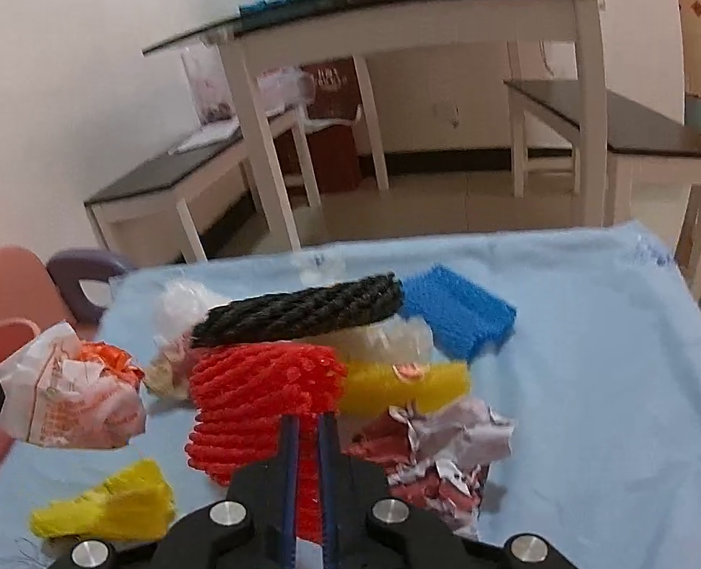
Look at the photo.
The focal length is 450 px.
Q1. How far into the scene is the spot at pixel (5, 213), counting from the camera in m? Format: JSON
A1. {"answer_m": 0.776}

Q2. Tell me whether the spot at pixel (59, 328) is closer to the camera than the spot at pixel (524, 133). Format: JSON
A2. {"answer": true}

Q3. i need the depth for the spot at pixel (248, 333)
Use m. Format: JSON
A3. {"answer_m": 0.193}

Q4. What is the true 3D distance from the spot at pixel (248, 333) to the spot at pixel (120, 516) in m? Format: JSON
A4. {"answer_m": 0.126}

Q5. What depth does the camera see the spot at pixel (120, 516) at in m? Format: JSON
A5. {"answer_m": 0.189}

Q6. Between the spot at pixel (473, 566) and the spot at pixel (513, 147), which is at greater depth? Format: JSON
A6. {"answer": "spot at pixel (513, 147)"}

